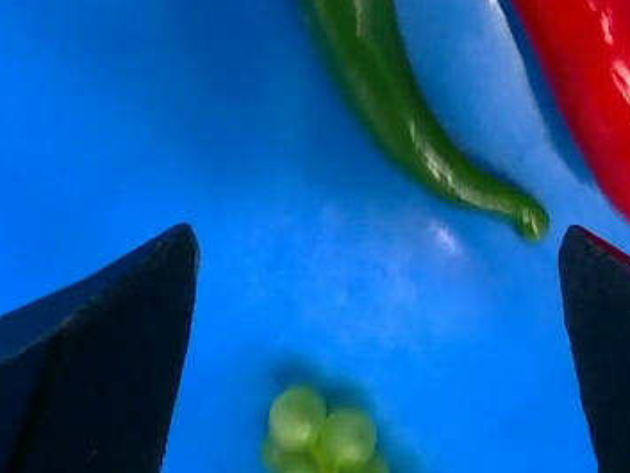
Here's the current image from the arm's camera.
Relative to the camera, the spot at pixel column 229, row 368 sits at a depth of 0.243 meters.
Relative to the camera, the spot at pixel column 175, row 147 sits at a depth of 0.212 meters.
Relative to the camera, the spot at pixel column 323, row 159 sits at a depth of 0.210 meters.
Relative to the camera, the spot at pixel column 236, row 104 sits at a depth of 0.205 meters.
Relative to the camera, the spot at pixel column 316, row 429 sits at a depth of 0.228 meters.
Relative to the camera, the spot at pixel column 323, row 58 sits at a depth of 0.181 meters.
